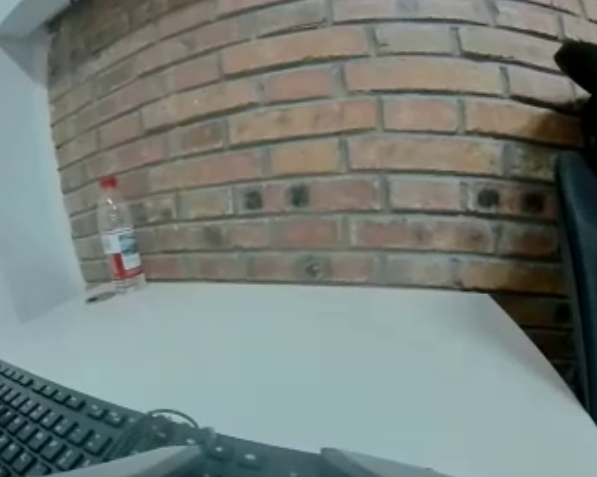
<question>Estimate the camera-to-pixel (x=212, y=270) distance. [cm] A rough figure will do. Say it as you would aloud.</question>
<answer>fifty-one centimetres</answer>
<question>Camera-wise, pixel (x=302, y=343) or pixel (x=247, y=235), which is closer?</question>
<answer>pixel (x=302, y=343)</answer>
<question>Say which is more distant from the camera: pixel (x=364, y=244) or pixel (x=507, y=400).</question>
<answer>pixel (x=364, y=244)</answer>
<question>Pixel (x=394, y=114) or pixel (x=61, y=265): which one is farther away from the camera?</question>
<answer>pixel (x=61, y=265)</answer>
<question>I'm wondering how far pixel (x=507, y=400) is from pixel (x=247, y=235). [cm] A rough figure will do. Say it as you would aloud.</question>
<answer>forty-three centimetres</answer>
